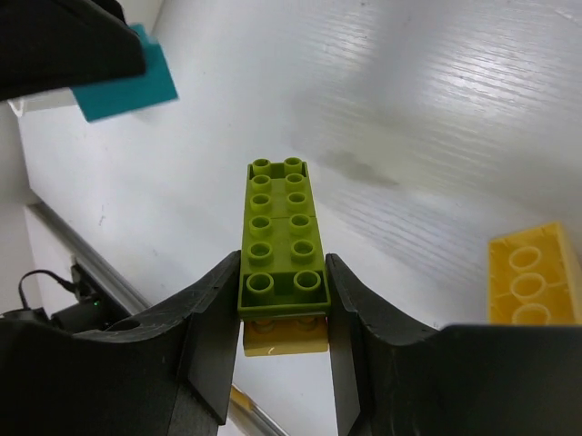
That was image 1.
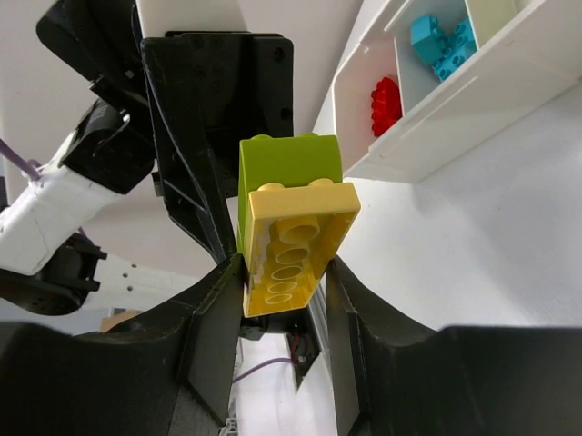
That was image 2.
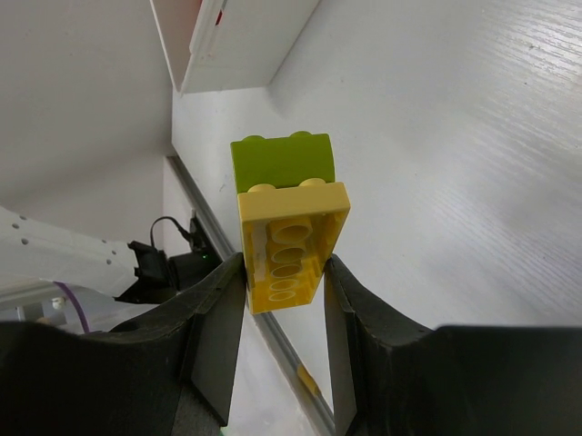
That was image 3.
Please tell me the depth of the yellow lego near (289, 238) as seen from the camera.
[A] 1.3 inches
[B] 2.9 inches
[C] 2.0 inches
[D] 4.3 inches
D
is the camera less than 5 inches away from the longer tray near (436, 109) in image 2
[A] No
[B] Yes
A
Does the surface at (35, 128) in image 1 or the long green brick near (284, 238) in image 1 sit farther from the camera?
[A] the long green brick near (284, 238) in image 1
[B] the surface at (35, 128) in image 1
B
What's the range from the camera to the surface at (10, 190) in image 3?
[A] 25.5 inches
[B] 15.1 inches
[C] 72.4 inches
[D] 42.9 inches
A
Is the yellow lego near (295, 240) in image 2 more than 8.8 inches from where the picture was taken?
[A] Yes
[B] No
B
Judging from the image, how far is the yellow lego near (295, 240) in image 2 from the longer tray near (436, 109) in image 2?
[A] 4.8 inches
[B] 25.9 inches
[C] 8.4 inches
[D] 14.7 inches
C
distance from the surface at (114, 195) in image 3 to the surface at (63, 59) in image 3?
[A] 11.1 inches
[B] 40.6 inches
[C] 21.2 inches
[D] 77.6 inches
A
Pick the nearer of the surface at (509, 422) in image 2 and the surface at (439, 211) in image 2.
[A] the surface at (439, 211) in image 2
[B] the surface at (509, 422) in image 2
B
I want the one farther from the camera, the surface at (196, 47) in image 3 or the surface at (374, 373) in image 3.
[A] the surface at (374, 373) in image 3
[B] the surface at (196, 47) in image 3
B
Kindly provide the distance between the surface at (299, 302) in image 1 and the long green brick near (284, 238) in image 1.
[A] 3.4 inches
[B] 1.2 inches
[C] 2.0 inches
B
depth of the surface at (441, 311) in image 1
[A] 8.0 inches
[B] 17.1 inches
A
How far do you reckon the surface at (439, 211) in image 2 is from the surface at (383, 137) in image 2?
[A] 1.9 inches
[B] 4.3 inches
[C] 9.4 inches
B
